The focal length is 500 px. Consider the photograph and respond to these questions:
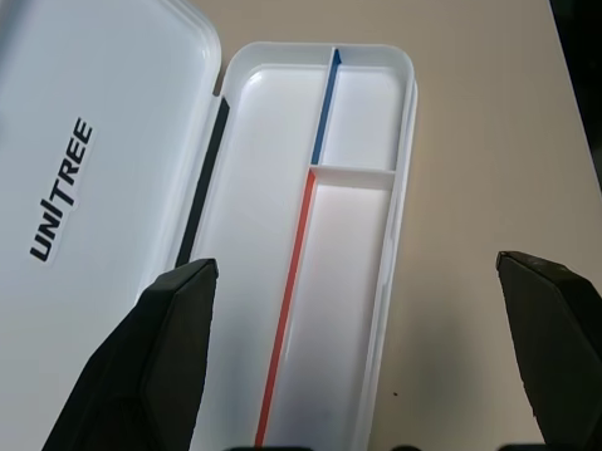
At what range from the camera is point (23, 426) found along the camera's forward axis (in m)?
0.16

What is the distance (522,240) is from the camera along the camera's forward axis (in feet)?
0.64

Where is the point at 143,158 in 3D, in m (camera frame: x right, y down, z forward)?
(-0.063, -0.027, 0.205)

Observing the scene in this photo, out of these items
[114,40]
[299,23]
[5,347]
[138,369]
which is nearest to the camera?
[138,369]

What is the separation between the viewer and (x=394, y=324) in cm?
19.1

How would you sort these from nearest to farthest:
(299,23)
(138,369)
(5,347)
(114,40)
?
(138,369) < (5,347) < (114,40) < (299,23)

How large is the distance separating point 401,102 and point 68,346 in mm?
168

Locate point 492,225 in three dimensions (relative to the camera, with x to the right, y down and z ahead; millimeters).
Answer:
(78, 0, 200)

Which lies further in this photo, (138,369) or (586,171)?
(586,171)

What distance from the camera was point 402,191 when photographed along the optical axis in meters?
0.21

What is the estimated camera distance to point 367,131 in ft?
0.73

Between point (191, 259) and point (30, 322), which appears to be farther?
point (191, 259)

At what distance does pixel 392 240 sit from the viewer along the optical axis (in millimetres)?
200

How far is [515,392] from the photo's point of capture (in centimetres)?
17.4

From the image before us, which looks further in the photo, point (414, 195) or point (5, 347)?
point (414, 195)

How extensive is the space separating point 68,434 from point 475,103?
0.678 ft

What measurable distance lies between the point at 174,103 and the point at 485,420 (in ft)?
0.58

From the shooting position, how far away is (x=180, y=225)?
0.21 meters

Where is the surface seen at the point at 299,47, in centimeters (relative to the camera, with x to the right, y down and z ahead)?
(0.0, -8.5, 24.2)

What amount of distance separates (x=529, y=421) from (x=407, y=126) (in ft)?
0.42

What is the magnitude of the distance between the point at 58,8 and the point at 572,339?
0.19m

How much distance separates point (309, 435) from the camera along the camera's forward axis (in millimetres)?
179
